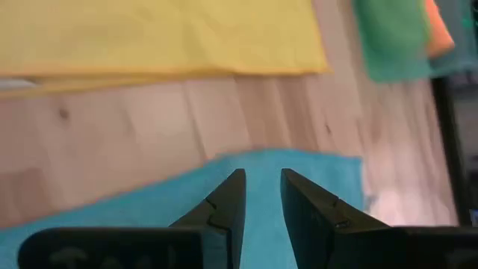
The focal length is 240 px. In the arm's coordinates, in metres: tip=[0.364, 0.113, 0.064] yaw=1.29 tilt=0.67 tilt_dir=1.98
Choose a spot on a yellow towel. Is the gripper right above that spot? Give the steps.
Yellow towel: pixel (137, 40)
Where the gripper would land: (196, 164)
Error right in the picture ≈ -0.043 m
Error up in the picture ≈ 0.084 m
Picture right, in the arm's axes = (cos(yaw), sin(yaw)) = (cos(1.29), sin(1.29)) = (0.277, 0.961)
Picture up, in the arm's axes = (-sin(yaw), cos(yaw)) = (-0.961, 0.277)
Move = error right * picture right + error up * picture up = -0.043 * (0.277, 0.961) + 0.084 * (-0.961, 0.277) = (-0.093, -0.018) m
Goal = tip + move = (0.364, 0.113) + (-0.093, -0.018) = (0.271, 0.095) m
Distance to move = sqrt((-0.093)^2 + (-0.018)^2) = 0.095 m
Lined up (within 0.02 m)? 0.095 >= 0.02, so no
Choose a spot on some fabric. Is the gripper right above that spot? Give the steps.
Fabric: pixel (148, 208)
Where the gripper would land: (196, 164)
Error right in the picture ≈ -0.034 m
Error up in the picture ≈ -0.026 m
Picture right, in the arm's axes = (cos(yaw), sin(yaw)) = (cos(1.29), sin(1.29)) = (0.277, 0.961)
Picture up, in the arm's axes = (-sin(yaw), cos(yaw)) = (-0.961, 0.277)
Move = error right * picture right + error up * picture up = -0.034 * (0.277, 0.961) + (-0.026) * (-0.961, 0.277) = (0.016, -0.040) m
Goal = tip + move = (0.364, 0.113) + (0.016, -0.040) = (0.380, 0.073) m
Distance to move = sqrt(0.016^2 + (-0.040)^2) = 0.043 m
Lined up (within 0.02 m)? 0.043 >= 0.02, so no
